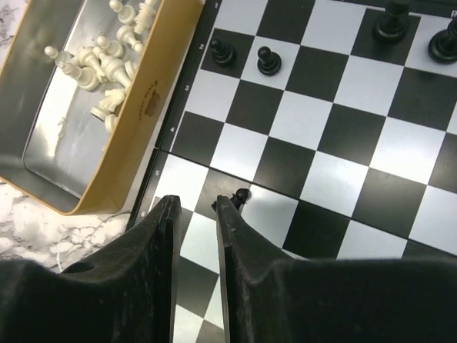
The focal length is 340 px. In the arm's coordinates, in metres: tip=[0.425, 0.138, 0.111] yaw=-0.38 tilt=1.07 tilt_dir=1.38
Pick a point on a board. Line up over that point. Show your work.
Board: pixel (374, 142)
Where the gripper would land: (242, 207)
Error right in the image ≈ 0.083 m
Error up in the image ≈ 0.037 m
Image right, in the arm's axes = (cos(yaw), sin(yaw)) = (cos(-0.38), sin(-0.38)) = (0.929, -0.371)
Image up, in the arm's axes = (-sin(yaw), cos(yaw)) = (0.371, 0.929)
Move = error right × image right + error up × image up = 0.083 × (0.929, -0.371) + 0.037 × (0.371, 0.929) = (0.091, 0.004) m
New position = tip + move = (0.425, 0.138) + (0.091, 0.004) = (0.516, 0.142) m
Length of the move = √(0.091² + 0.004²) = 0.091 m
Lined up before moving (within 0.02 m)? 0.091 ≥ 0.02, so no
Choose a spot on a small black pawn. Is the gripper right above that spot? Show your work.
Small black pawn: pixel (269, 62)
Where the gripper would land: (242, 207)
Error right in the image ≈ 0.025 m
Error up in the image ≈ 0.091 m
Image right, in the arm's axes = (cos(yaw), sin(yaw)) = (cos(-0.38), sin(-0.38)) = (0.929, -0.371)
Image up, in the arm's axes = (-sin(yaw), cos(yaw)) = (0.371, 0.929)
Move = error right × image right + error up × image up = 0.025 × (0.929, -0.371) + 0.091 × (0.371, 0.929) = (0.057, 0.075) m
New position = tip + move = (0.425, 0.138) + (0.057, 0.075) = (0.482, 0.213) m
Length of the move = √(0.057² + 0.075²) = 0.094 m
Lined up (within 0.02 m)? 0.094 ≥ 0.02, so no
